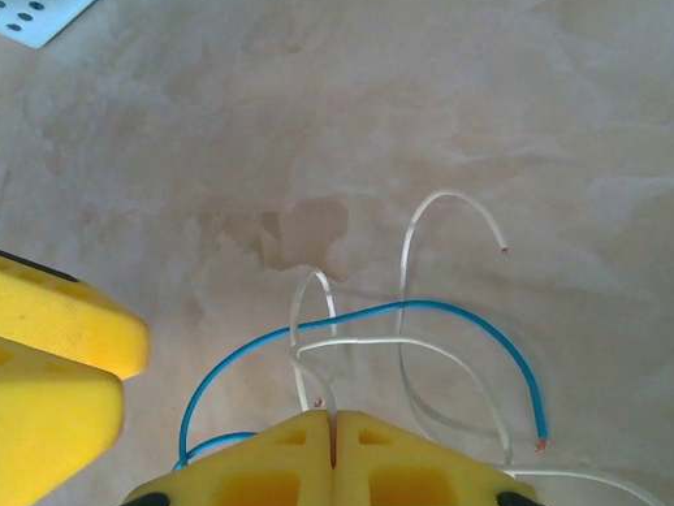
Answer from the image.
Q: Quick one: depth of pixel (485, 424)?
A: 0.127 metres
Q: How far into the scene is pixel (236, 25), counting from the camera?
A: 0.223 metres
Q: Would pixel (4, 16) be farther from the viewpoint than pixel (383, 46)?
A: yes
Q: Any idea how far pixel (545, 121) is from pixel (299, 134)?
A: 0.086 metres
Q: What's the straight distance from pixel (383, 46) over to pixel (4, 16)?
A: 0.275 metres
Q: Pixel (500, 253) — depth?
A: 0.134 metres
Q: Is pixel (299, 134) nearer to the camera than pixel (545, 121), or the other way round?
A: pixel (545, 121)
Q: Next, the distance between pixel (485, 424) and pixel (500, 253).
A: 0.043 metres
